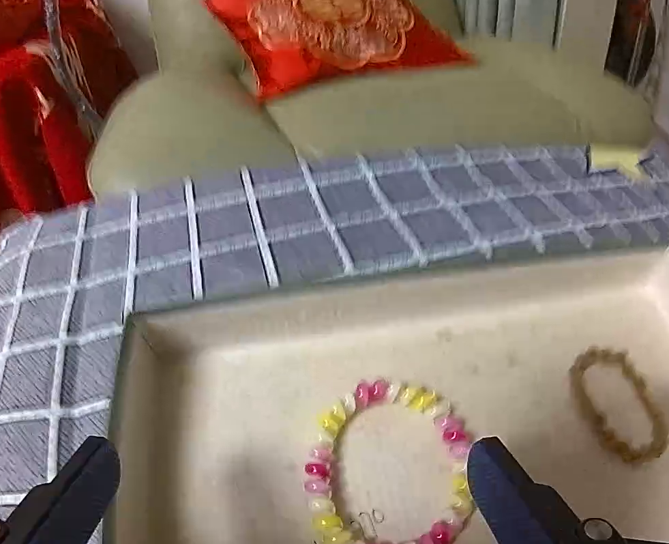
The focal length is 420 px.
the spot at pixel x=232, y=421 distance from lens: 15.5 cm.
direct distance the spot at pixel x=451, y=422–the spot at pixel x=54, y=231: 26.9 cm.
front-most of the spot at pixel x=310, y=316, the spot at pixel x=129, y=100: The spot at pixel x=310, y=316.
the spot at pixel x=457, y=265/the spot at pixel x=451, y=422 closer to camera: The spot at pixel x=451, y=422.
range to the spot at pixel x=54, y=231: 24.3 cm.
depth to the spot at pixel x=655, y=279: 20.3 cm.
the spot at pixel x=655, y=279 / the spot at pixel x=310, y=316 distance: 21.0 cm.
